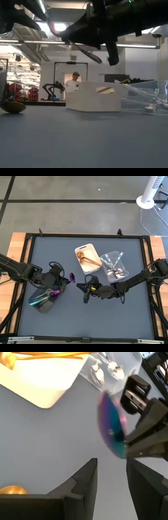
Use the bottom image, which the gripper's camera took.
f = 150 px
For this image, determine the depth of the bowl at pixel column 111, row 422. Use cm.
I'd say 12.3 cm.

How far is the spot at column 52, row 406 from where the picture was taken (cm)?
I'd say 31.4 cm.

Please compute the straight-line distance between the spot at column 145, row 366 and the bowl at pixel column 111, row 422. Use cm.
Looks like 51.8 cm.

